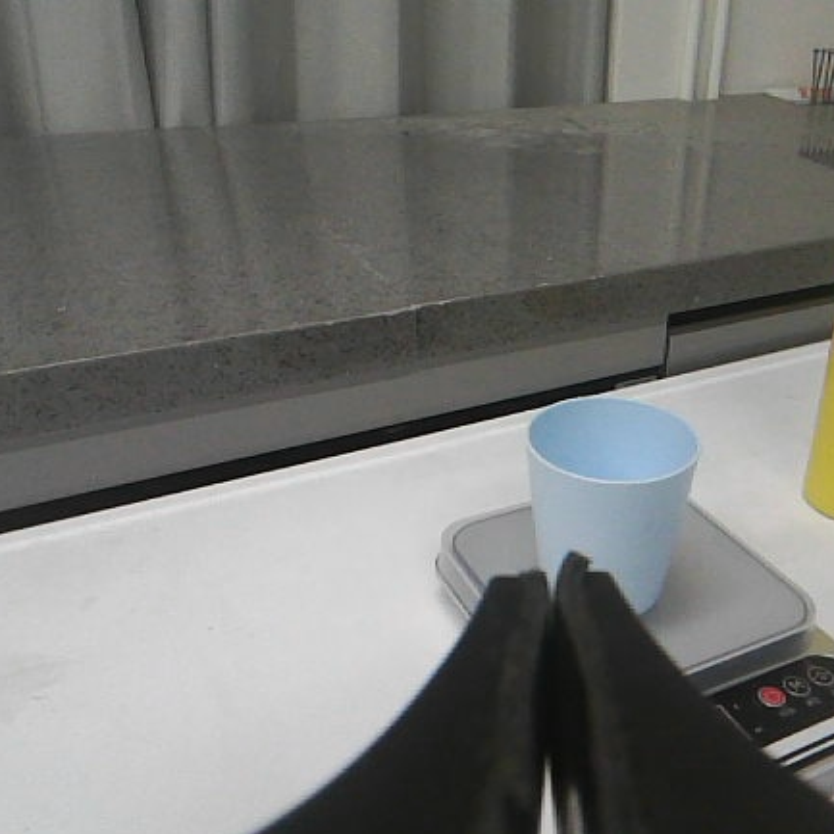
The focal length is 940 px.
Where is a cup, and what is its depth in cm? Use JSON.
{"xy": [613, 461], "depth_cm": 45.0}
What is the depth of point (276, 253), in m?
0.688
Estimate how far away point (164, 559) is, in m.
0.517
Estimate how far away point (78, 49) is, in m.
1.004
